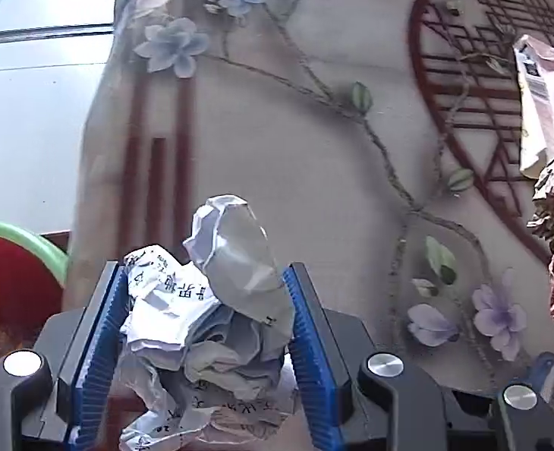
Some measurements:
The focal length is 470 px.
Does the gap between the lens and pixel (355, 72) exceed 0.8 metres? Write 1 for yes and 0 for no.
0
Depth-wise, which is further back, pixel (486, 321) or pixel (341, 60)?
Looking at pixel (486, 321) and pixel (341, 60), the one further back is pixel (341, 60).
Say how far pixel (11, 263) is from pixel (355, 72). I need it in m.
Taking depth into account, pixel (11, 263) and pixel (355, 72) are 0.323 metres apart.
Can you tell me whether pixel (11, 263) or pixel (29, 308) is closer to the camera?
Out of pixel (11, 263) and pixel (29, 308), closest to the camera is pixel (11, 263).
What is the distance between the camera and pixel (344, 77), in m?
The depth at pixel (344, 77) is 0.344 metres.
